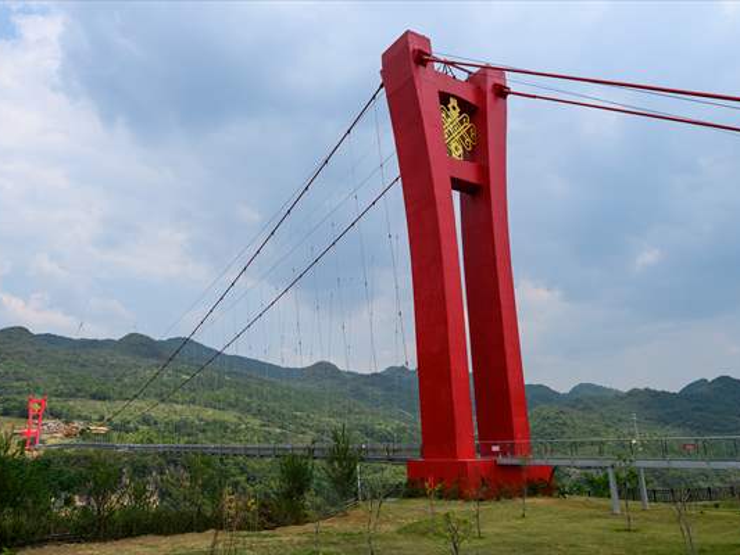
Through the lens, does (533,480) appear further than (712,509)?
Yes

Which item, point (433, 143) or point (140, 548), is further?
point (433, 143)

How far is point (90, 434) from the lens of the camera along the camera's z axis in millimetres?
76421

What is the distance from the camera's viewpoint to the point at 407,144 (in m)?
25.1

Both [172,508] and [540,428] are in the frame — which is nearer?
[172,508]

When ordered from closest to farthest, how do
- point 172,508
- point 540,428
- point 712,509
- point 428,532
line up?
point 428,532 < point 712,509 < point 172,508 < point 540,428

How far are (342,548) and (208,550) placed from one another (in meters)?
3.09

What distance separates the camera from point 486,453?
77.1 feet

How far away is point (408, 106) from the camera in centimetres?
2503

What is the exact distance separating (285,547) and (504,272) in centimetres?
1613

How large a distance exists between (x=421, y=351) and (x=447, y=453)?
4065 mm

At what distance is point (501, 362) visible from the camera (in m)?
24.9

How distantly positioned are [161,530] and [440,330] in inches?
469

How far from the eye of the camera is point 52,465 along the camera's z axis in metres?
45.7

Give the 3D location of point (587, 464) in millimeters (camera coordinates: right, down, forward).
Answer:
(7227, 6190, 19430)

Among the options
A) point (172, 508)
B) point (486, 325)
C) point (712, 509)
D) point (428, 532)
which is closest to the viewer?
point (428, 532)

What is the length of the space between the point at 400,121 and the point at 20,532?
20.2 metres

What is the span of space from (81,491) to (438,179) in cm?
4137

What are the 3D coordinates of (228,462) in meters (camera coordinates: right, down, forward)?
(-13.89, 18.18, 56.43)

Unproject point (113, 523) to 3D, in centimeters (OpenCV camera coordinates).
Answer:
(-740, 710, 1647)

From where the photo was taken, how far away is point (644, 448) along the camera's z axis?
706 inches

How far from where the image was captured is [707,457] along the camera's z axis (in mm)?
16510

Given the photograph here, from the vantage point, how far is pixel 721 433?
3068 inches
